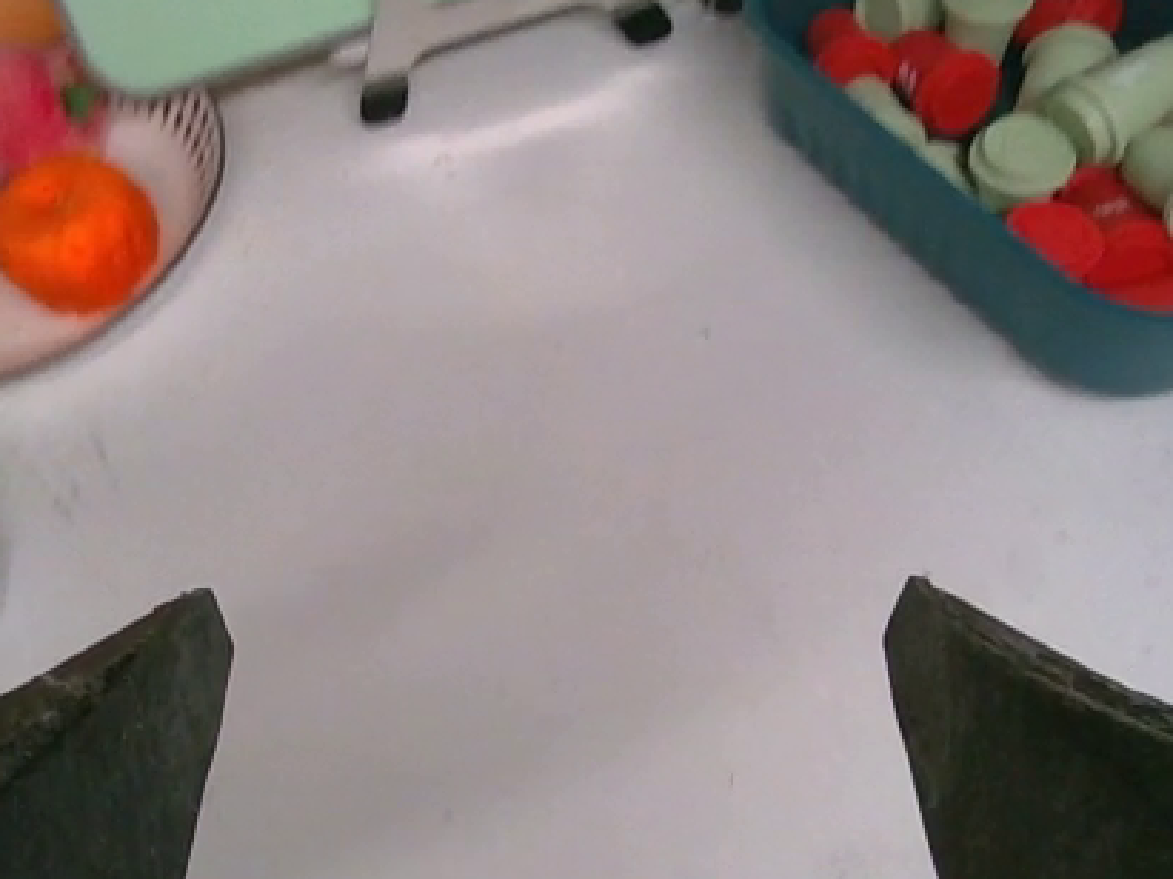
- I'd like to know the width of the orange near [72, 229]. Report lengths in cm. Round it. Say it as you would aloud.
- seven centimetres
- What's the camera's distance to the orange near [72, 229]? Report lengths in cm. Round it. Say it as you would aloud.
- forty-six centimetres
